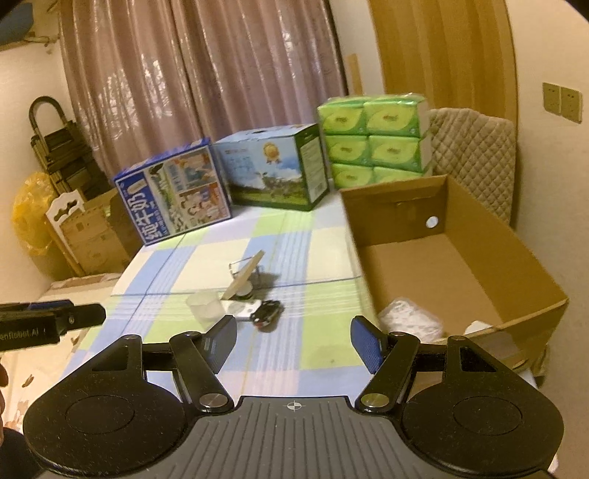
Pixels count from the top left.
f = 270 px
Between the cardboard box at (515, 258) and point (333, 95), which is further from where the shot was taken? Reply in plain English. Point (333, 95).
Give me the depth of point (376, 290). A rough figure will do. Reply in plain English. Estimated at 43 centimetres.
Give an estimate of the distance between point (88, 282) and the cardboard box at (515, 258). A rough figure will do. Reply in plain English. It's about 167 centimetres.
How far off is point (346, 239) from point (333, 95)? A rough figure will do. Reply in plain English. Straight line: 119 centimetres.
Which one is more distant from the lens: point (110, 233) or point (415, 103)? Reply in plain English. Point (110, 233), it's more distant.
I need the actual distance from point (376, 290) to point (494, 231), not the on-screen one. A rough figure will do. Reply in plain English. Best guess: 21 centimetres.
